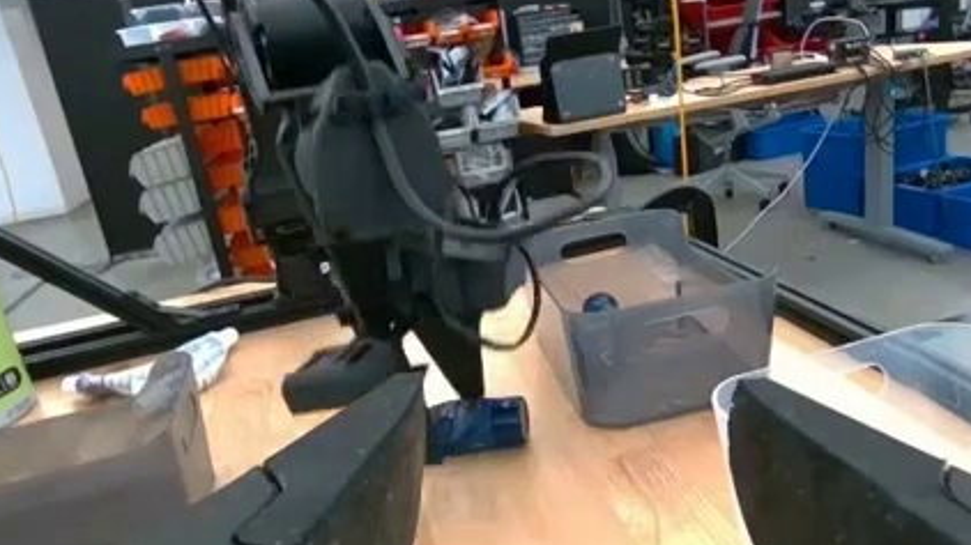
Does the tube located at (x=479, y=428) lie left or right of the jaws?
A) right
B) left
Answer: B)
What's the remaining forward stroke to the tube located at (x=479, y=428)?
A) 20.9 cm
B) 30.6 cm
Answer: B)
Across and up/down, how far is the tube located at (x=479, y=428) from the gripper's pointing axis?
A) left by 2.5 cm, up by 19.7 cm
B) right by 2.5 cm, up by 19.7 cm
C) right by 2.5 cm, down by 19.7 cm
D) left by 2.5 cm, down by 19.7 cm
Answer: D)
